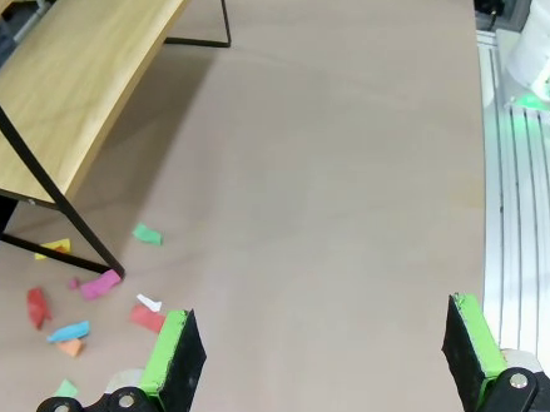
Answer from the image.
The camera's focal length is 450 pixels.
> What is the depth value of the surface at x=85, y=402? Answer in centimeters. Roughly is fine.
43 centimeters
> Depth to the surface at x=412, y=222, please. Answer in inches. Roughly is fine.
20 inches
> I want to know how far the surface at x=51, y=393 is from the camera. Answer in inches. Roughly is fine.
17 inches
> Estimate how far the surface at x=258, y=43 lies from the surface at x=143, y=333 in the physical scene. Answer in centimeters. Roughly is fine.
47 centimeters
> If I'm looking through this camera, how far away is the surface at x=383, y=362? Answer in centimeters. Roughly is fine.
43 centimeters
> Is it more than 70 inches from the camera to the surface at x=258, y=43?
no
